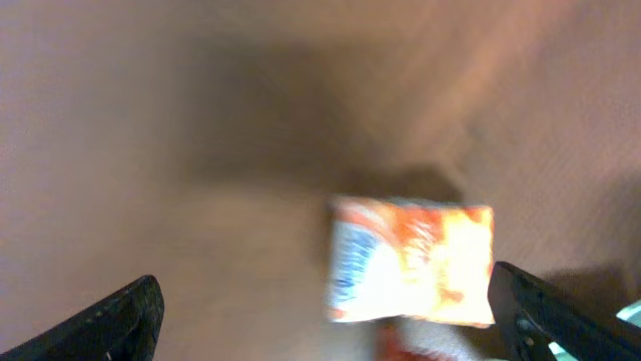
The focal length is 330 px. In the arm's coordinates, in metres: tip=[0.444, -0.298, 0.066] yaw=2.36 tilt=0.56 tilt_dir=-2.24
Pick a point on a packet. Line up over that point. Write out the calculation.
Packet: pixel (413, 245)
Where the gripper would land: (327, 263)
Offset right in the picture ≈ 0.038 m
Offset up in the picture ≈ 0.013 m
Picture right, in the arm's axes = (cos(yaw), sin(yaw)) = (cos(2.36), sin(2.36)) = (-0.710, 0.704)
Picture up, in the arm's axes = (-sin(yaw), cos(yaw)) = (-0.704, -0.710)
Move = offset right * picture right + offset up * picture up = 0.038 * (-0.710, 0.704) + 0.013 * (-0.704, -0.710) = (-0.036, 0.018) m
Goal = tip + move = (0.444, -0.298) + (-0.036, 0.018) = (0.408, -0.280) m
Length of the move = sqrt((-0.036)^2 + 0.018^2) = 0.040 m
Lined up to begin with (within 0.02 m)? 0.040 >= 0.02, so no
